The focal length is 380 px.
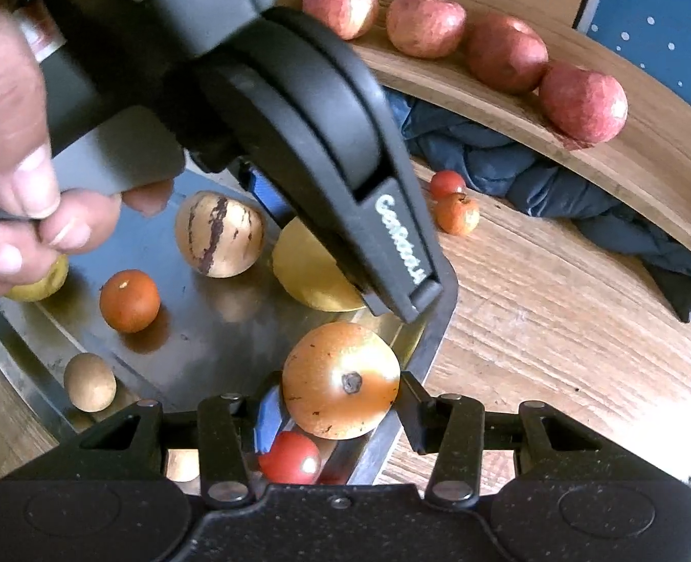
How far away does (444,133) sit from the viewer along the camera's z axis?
278mm

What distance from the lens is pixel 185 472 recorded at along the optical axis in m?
0.13

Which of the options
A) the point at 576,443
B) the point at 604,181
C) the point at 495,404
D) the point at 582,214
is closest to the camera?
the point at 576,443

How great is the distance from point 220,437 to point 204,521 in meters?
0.03

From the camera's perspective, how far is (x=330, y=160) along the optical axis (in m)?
0.06

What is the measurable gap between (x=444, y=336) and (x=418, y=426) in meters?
0.11

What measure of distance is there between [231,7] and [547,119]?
0.905 ft

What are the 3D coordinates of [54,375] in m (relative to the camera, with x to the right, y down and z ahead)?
(-0.155, 0.050, 0.158)

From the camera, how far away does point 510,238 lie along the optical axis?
260 mm

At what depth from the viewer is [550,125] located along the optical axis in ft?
0.80

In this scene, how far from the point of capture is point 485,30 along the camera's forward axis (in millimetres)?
234

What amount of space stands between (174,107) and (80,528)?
8.3 centimetres

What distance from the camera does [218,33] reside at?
52 mm

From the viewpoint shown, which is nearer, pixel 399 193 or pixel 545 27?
pixel 399 193

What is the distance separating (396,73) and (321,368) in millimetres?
224

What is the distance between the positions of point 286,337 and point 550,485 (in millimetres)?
156

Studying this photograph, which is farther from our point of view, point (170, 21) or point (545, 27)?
point (545, 27)

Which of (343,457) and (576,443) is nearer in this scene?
(576,443)

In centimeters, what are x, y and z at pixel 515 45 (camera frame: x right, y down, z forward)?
(12.4, -17.2, 22.2)

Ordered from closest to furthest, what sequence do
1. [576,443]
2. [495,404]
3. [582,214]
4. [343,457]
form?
[576,443] < [343,457] < [495,404] < [582,214]

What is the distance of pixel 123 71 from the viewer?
6.3 centimetres

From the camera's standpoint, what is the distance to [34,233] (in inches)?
2.87

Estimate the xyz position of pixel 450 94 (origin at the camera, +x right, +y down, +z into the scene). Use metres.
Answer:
(0.075, -0.132, 0.244)
